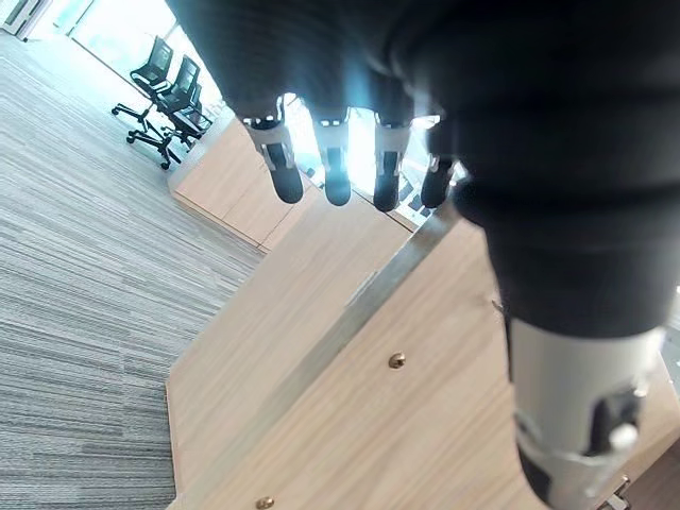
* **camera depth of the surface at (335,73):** 3.0 inches
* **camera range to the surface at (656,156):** 1.8 inches
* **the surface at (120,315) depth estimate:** 40.3 inches
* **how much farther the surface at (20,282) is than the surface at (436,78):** 33.4 inches
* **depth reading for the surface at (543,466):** 3.3 inches
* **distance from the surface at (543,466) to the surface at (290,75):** 4.5 inches
